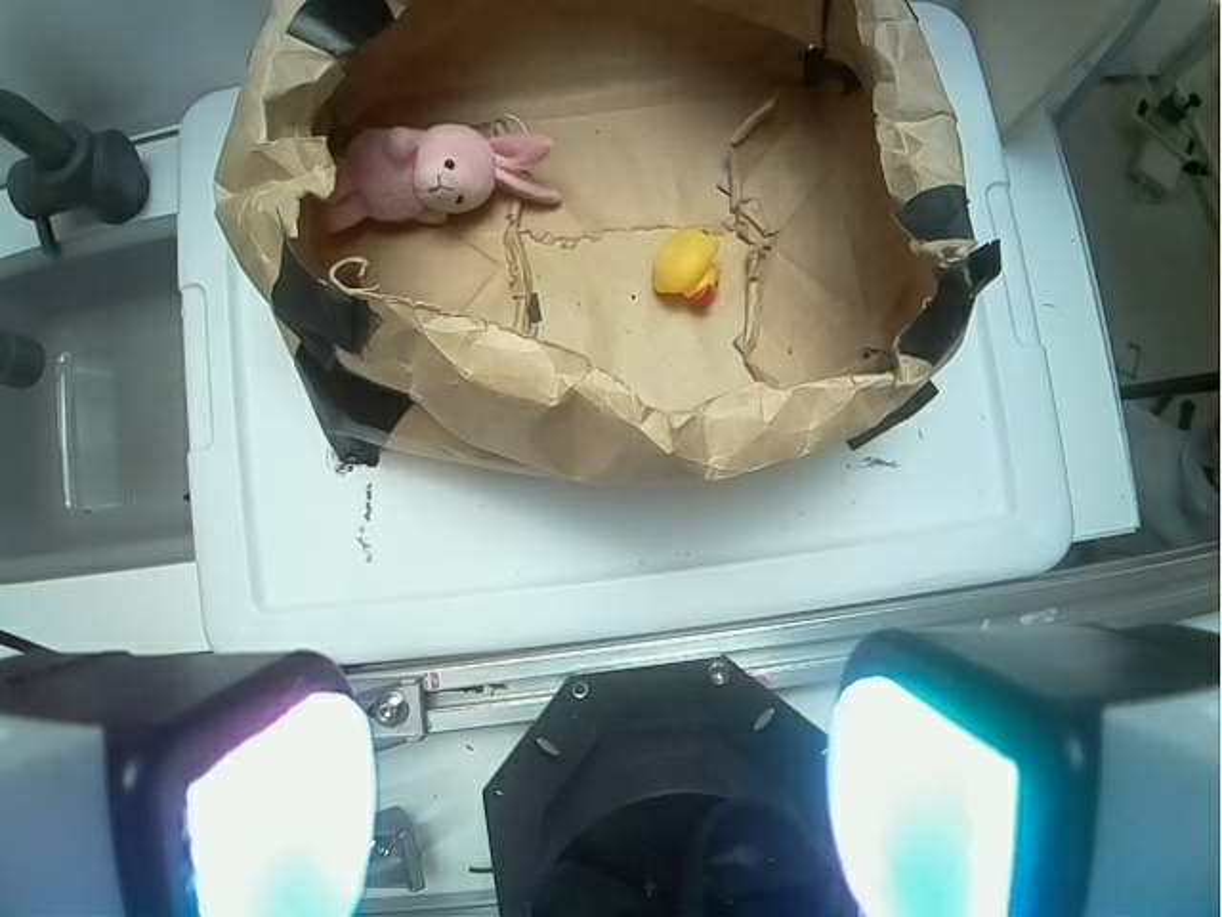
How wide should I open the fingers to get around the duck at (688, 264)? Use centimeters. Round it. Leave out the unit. 3
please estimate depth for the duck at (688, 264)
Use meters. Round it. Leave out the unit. 0.28
